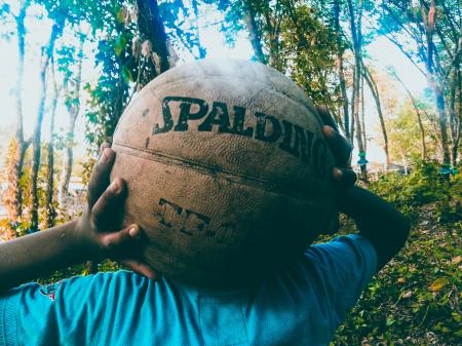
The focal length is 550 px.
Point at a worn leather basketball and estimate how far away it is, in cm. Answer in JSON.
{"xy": [224, 170], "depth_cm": 57.5}
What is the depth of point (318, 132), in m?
0.62
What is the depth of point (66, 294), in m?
0.59
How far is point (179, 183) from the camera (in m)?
0.57
